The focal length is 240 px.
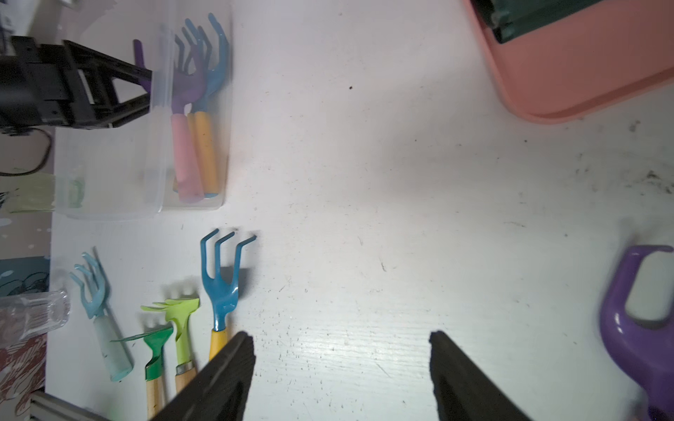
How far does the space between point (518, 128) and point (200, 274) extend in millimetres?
390

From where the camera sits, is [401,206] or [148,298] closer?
[401,206]

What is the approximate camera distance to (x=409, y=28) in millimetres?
233

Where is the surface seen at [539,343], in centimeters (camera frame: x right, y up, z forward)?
(15.5, -9.7, 18.0)

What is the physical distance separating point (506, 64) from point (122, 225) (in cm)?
56.3

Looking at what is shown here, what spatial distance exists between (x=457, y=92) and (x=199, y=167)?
0.277m

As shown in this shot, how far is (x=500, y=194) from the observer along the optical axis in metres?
0.196

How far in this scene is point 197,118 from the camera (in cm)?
27.2

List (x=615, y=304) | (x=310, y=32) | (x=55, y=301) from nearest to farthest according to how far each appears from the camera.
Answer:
(x=615, y=304) → (x=310, y=32) → (x=55, y=301)

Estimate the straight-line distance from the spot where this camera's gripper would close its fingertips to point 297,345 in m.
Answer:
0.193

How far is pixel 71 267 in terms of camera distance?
0.461 meters

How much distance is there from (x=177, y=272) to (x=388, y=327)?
0.306 metres

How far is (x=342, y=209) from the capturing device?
0.249 m

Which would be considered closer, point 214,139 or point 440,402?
point 440,402

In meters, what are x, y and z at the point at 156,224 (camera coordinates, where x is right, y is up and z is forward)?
(-0.280, -0.022, 0.367)

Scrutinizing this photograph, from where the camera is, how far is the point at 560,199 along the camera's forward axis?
18.1 cm

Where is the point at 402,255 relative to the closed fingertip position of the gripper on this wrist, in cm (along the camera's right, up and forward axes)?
(6.2, 1.0, 12.8)

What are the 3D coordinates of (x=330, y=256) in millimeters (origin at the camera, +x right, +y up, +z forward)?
(-6, -47, 251)

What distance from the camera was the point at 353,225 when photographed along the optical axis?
0.797 feet

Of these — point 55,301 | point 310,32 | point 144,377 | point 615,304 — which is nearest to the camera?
point 615,304

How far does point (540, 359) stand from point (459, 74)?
22.6 centimetres

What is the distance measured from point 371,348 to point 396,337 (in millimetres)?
28

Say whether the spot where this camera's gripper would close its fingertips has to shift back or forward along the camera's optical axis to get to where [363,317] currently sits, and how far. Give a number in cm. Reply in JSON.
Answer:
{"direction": "forward", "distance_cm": 13.8}

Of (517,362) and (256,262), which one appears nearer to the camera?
(517,362)

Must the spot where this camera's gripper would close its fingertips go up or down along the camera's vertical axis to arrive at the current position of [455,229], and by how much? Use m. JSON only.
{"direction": "up", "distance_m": 0.033}

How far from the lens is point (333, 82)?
261 mm

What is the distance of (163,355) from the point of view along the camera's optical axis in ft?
1.133
